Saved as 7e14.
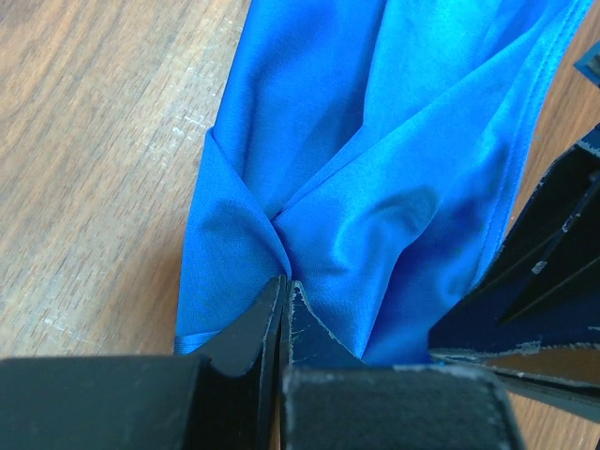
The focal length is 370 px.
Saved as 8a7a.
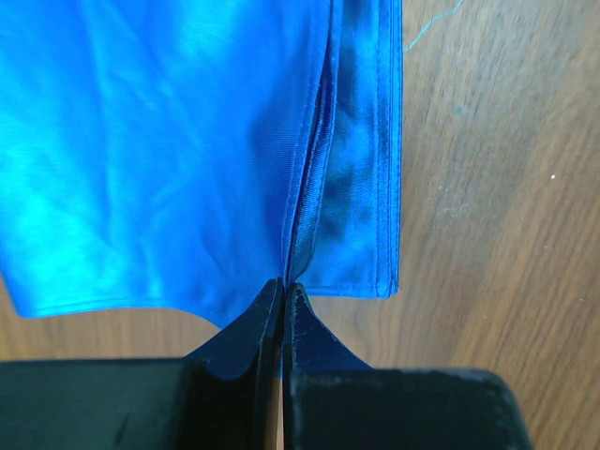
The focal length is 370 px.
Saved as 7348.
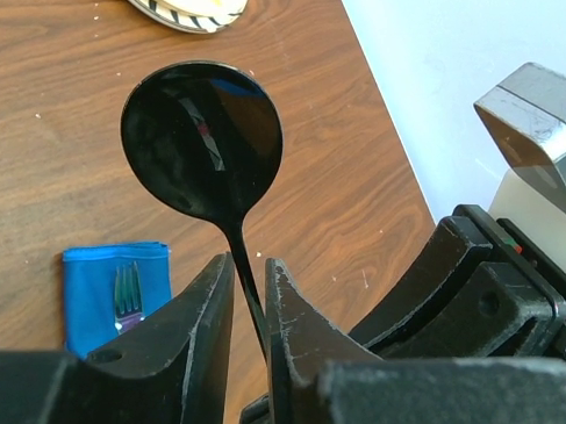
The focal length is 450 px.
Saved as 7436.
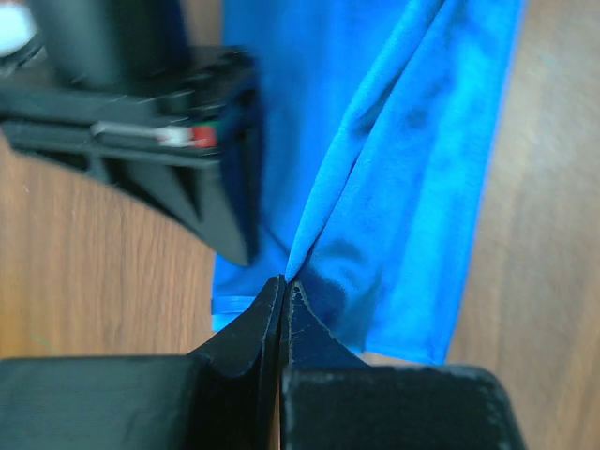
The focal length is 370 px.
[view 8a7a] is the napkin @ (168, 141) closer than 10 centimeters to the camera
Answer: no
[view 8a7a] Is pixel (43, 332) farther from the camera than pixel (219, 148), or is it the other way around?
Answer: pixel (43, 332)
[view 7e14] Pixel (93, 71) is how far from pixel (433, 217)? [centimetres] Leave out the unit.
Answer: 15.2
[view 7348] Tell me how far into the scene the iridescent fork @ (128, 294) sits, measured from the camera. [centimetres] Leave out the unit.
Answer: 36.0
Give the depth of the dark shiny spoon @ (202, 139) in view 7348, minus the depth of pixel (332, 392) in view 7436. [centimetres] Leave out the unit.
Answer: 8.9
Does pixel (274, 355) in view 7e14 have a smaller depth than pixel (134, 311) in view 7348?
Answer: yes
